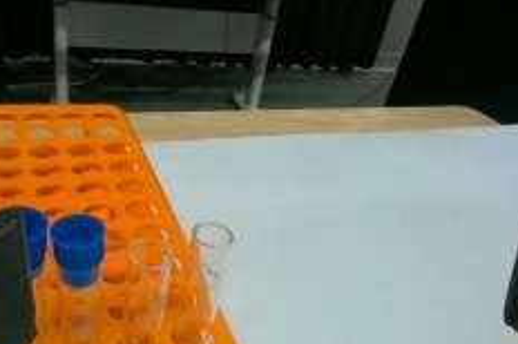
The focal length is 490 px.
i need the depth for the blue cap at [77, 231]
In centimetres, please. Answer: 14.8 centimetres
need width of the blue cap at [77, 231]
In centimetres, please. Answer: 1.4 centimetres
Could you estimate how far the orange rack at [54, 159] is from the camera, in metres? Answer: 0.294 metres
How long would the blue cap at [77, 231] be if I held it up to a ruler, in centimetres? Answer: 2.2 centimetres
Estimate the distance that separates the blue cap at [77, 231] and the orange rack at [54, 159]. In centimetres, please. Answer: 16.1 centimetres
